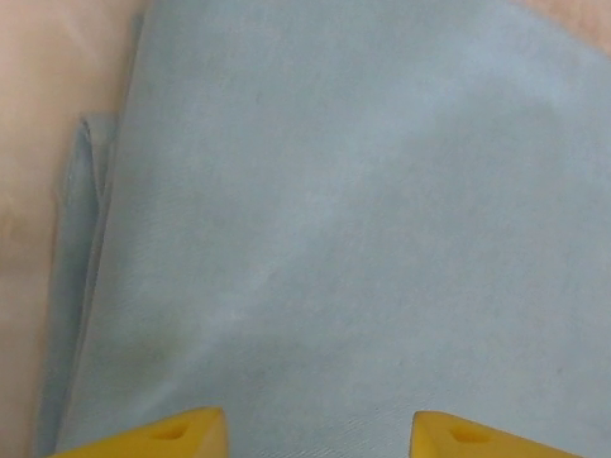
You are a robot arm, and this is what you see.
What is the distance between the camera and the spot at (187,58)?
The depth is 17 centimeters.
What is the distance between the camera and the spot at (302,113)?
The depth is 19 centimeters.
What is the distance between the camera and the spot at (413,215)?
The depth is 21 centimeters.
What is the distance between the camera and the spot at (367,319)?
The depth is 19 centimeters.
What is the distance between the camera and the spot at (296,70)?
The depth is 19 centimeters.
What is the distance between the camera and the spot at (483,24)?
The depth is 23 centimeters.
